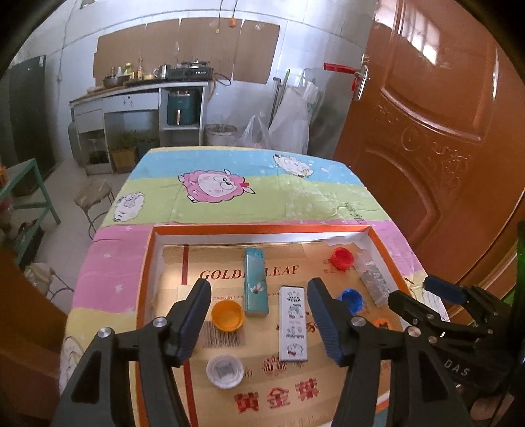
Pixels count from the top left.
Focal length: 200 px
The teal lighter has a width of 2.2 cm.
Taking depth into account, the white printed rectangular case located at (293, 323) and the orange bottle cap located at (227, 315) are 6.1 cm apart.
In this photo, of the orange bottle cap and the teal lighter, the more distant one is the teal lighter.
The white printed rectangular case has a depth from the camera of 17.0 cm.
